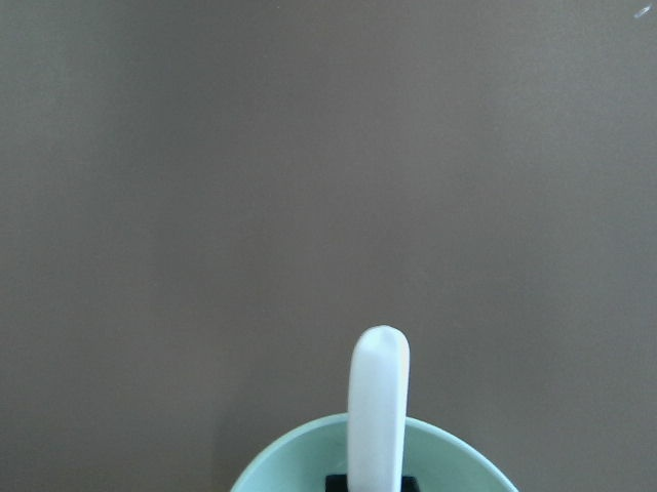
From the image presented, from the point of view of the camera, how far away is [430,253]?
249 millimetres

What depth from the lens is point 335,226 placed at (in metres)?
0.26

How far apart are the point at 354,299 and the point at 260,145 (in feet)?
0.35

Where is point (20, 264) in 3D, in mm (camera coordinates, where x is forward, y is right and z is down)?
(298, -195, 13)

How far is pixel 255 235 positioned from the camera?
0.27 meters

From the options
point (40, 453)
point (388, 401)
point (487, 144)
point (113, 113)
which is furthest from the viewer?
point (113, 113)

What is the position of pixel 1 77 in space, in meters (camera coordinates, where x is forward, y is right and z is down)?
(0.328, -0.228, -0.116)

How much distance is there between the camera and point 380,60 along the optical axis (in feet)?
0.90

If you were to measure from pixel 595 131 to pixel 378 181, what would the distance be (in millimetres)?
113

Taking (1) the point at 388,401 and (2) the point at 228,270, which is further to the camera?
(2) the point at 228,270

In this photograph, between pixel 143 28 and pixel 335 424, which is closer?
pixel 335 424

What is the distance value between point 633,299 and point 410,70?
0.543ft

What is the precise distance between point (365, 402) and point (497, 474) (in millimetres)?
85

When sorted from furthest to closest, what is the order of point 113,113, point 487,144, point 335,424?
point 113,113 > point 487,144 > point 335,424

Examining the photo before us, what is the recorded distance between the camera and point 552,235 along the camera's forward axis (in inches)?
9.37

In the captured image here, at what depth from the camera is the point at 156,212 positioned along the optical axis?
0.28 m

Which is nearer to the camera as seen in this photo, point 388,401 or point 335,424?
point 388,401

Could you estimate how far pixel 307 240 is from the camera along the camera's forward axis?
0.26 metres

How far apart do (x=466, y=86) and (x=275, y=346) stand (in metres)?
0.18

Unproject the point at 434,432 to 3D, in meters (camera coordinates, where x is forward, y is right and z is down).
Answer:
(0.194, 0.043, 0.077)

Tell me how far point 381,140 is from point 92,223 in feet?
0.60

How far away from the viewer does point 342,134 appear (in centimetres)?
27.0

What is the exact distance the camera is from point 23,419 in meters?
0.28
